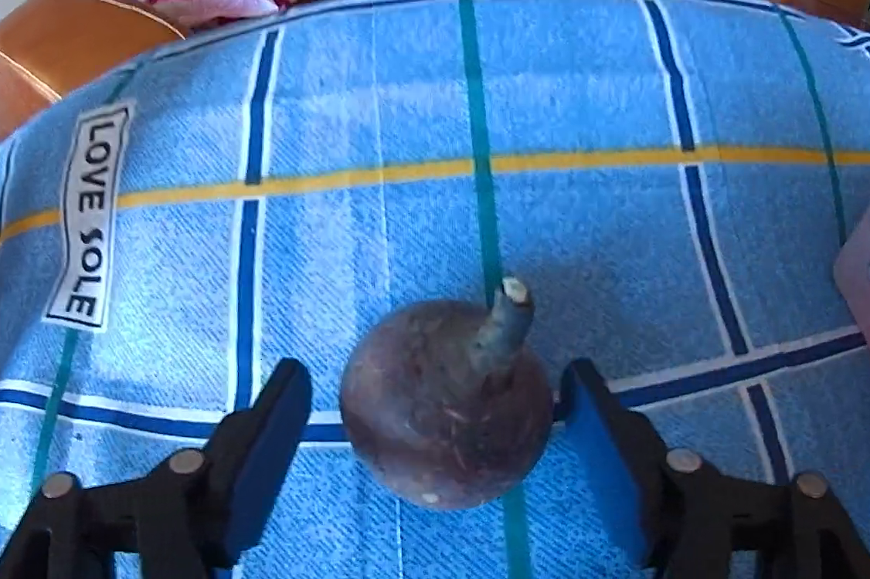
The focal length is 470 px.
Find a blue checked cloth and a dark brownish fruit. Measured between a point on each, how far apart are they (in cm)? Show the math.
Blue checked cloth: pixel (235, 201), depth ≈ 15.2 cm
Dark brownish fruit: pixel (445, 393), depth ≈ 8.7 cm
Offset across the image ≈ 8.3 cm
Depth offset = 15.2 - 8.7 = 6.5 cm
Total distance = √(offset across the image² + depth offset²) = √(8.3² + 6.5²) = 10.5 cm
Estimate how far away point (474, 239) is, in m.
0.147
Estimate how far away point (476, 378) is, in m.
0.088
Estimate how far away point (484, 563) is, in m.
0.098
